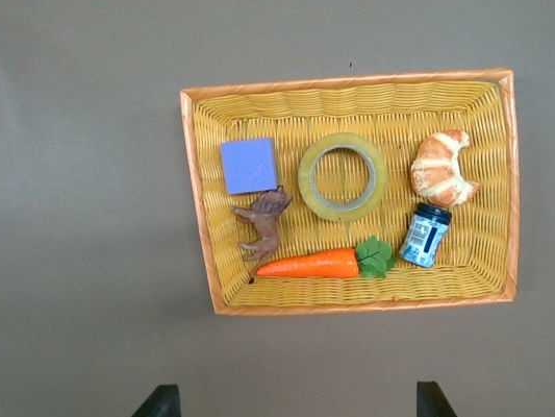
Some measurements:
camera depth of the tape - 51.2 centimeters
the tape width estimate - 11.1 centimeters
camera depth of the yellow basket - 52.4 centimeters
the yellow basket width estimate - 39.4 centimeters
